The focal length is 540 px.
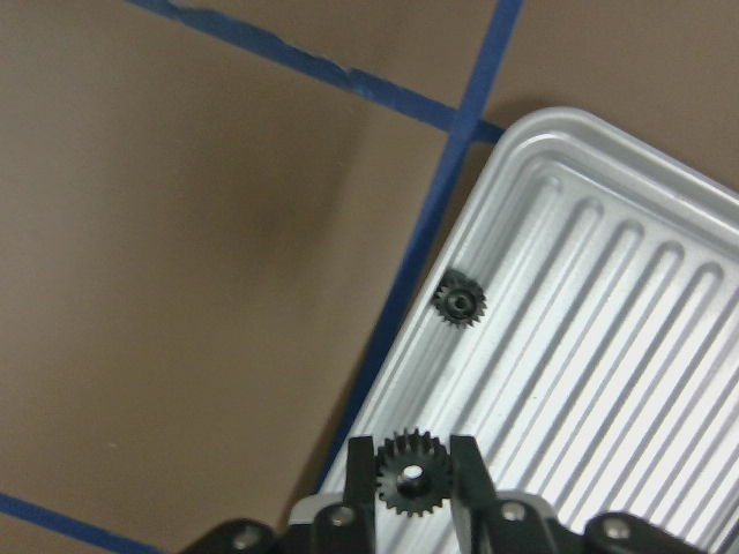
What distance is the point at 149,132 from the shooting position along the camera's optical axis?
0.227 m

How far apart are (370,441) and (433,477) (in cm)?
2.0

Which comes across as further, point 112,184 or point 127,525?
point 127,525

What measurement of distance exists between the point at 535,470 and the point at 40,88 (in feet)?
0.900

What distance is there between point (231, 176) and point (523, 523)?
177 mm

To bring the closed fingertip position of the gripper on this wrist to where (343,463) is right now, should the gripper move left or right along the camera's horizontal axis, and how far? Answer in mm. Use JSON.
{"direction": "left", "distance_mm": 25}

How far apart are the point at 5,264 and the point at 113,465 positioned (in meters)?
0.104

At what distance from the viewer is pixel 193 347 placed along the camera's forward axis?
0.243 metres

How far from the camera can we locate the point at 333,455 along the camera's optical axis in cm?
25.0

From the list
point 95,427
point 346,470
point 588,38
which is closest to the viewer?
point 346,470

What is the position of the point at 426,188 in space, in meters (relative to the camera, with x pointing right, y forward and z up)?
(0.023, 0.229, 0.038)

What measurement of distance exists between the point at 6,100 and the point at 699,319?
313mm

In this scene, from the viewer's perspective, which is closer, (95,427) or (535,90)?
(535,90)

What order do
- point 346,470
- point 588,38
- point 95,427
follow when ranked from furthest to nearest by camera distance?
point 95,427 → point 588,38 → point 346,470

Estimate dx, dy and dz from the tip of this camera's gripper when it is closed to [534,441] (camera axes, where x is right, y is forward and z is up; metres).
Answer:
(0.063, 0.086, -0.018)

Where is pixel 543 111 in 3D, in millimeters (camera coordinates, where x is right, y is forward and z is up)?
(68, 213, 66)

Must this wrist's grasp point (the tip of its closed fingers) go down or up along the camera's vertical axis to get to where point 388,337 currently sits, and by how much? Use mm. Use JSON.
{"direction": "up", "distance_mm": 31}

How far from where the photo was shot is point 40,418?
0.250 meters

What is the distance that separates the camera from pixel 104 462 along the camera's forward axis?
9.96 inches

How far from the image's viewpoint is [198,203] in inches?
9.12

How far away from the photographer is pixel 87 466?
254 mm

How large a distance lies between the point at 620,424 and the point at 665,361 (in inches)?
1.36

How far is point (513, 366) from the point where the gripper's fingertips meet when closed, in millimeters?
96

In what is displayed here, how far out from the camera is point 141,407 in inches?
9.77

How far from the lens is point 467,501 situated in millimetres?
119

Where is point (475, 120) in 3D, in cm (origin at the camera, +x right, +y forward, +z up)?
(4.3, 22.5, 6.5)

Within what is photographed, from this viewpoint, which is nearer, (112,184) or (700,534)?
(112,184)
